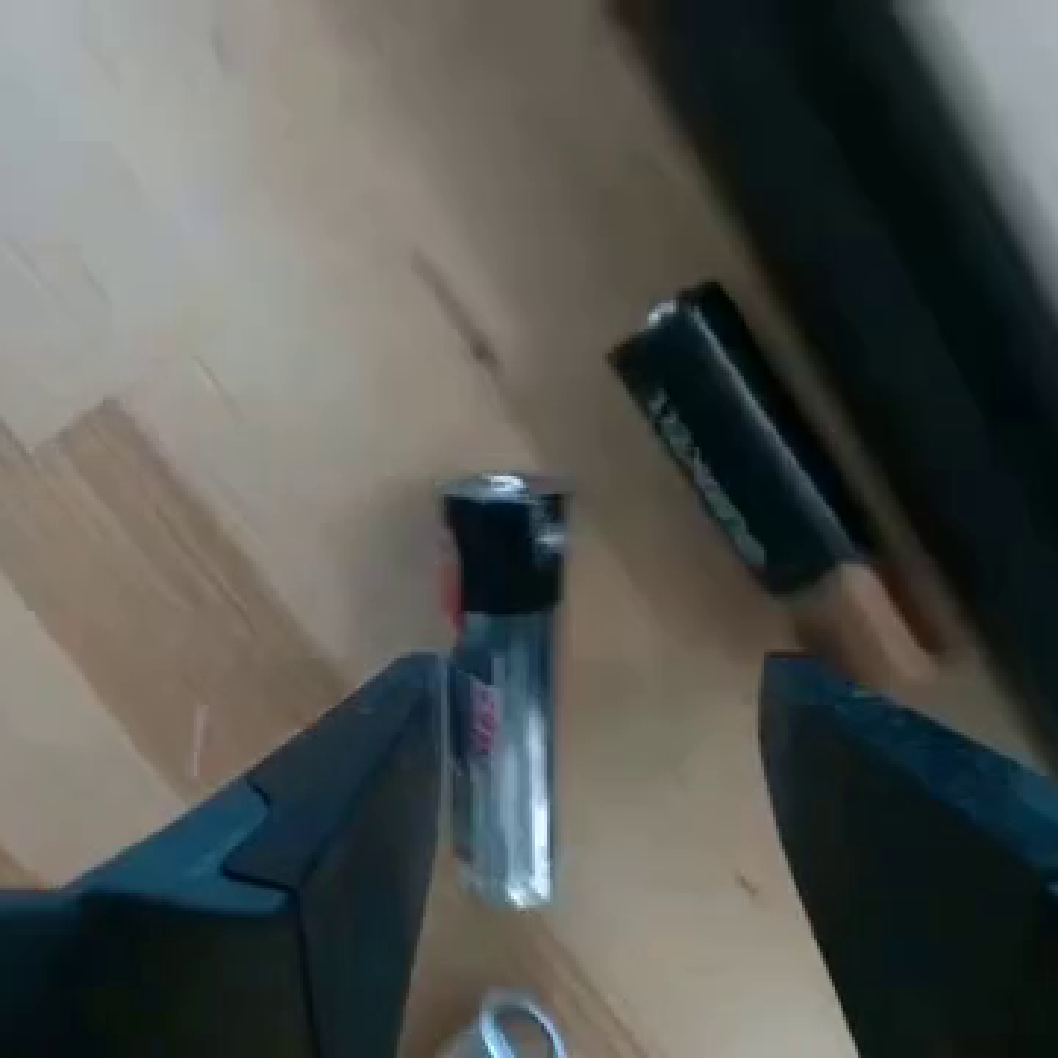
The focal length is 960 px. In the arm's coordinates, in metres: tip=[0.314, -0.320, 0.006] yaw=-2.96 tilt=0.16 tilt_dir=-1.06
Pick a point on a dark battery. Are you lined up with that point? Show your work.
Dark battery: at (745, 468)
Where the gripper would land: (611, 658)
Error right in the picture ≈ 0.014 m
Error up in the picture ≈ 0.025 m
Picture right, in the arm's axes = (cos(yaw), sin(yaw)) = (cos(-2.96), sin(-2.96)) = (-0.984, -0.181)
Picture up, in the arm's axes = (-sin(yaw), cos(yaw)) = (0.181, -0.984)
Move = error right × picture right + error up × picture up = 0.014 × (-0.984, -0.181) + 0.025 × (0.181, -0.984) = (-0.009, -0.027) m
Target = tip + move = (0.314, -0.320) + (-0.009, -0.027) = (0.305, -0.347) m
Length of the move = √((-0.009)² + (-0.027)²) = 0.028 m
Lined up (within 0.02 m)? 0.028 ≥ 0.02, so no
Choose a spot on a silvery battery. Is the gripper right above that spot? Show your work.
Silvery battery: at (506, 721)
Where the gripper would land: (611, 658)
Error right in the picture ≈ -0.012 m
Error up in the picture ≈ -0.006 m
Picture right, in the arm's axes = (cos(yaw), sin(yaw)) = (cos(-2.96), sin(-2.96)) = (-0.984, -0.181)
Picture up, in the arm's axes = (-sin(yaw), cos(yaw)) = (0.181, -0.984)
Move = error right × picture right + error up × picture up = -0.012 × (-0.984, -0.181) + (-0.006) × (0.181, -0.984) = (0.011, 0.008) m
Target = tip + move = (0.314, -0.320) + (0.011, 0.008) = (0.325, -0.312) m
Length of the move = √(0.011² + 0.008²) = 0.014 m
Lined up (within 0.02 m)? 0.014 < 0.02, so yes
